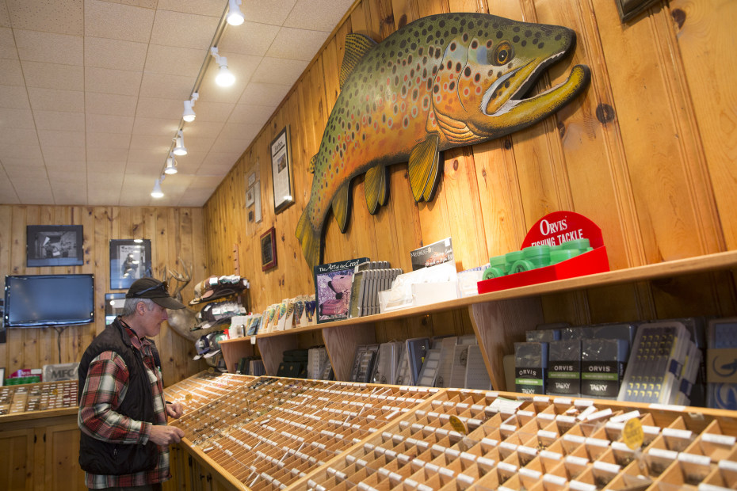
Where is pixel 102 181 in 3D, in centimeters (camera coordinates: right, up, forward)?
(-314, 75, 612)

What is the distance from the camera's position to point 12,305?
632cm

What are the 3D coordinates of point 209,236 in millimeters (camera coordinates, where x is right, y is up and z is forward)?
(-2259, 130, 7367)

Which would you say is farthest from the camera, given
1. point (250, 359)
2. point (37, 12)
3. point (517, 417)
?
point (250, 359)

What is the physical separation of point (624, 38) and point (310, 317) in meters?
2.29

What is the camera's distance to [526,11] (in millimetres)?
1924

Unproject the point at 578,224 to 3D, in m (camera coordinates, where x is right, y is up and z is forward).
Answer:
(0.67, 0.07, 1.65)

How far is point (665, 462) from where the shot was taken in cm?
96

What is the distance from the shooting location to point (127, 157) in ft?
17.9

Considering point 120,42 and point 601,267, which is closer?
point 601,267

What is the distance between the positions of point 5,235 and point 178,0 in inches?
200

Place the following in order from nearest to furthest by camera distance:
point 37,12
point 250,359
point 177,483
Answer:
point 37,12
point 177,483
point 250,359

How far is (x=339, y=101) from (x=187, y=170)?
11.1 ft

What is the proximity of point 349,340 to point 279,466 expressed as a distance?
1.15 meters

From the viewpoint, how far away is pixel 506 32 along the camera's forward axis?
196 centimetres

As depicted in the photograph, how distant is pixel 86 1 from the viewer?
9.71ft

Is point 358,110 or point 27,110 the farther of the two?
point 27,110

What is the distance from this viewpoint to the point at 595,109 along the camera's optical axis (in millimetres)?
1698

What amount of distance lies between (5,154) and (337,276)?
164 inches

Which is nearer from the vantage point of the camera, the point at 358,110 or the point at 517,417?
the point at 517,417

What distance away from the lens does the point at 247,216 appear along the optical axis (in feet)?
18.2

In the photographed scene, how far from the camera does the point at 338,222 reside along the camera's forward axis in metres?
3.38

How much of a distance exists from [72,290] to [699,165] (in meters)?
7.05
